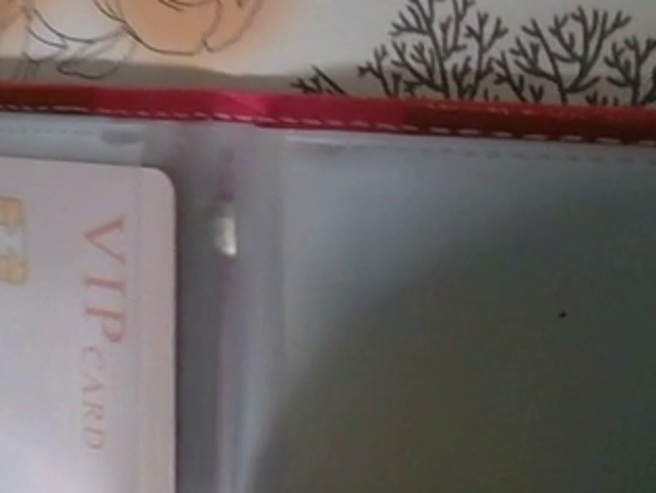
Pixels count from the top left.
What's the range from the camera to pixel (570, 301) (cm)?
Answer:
Its depth is about 8.3 centimeters.
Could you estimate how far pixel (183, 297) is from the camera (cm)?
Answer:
That's 10.1 centimeters.
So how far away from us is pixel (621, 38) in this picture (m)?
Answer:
Maybe 0.077 meters.
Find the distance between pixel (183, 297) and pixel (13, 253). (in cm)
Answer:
My estimate is 3.0 centimeters.
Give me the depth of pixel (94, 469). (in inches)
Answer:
It's 4.4 inches away.
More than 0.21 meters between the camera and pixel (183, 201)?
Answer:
No.
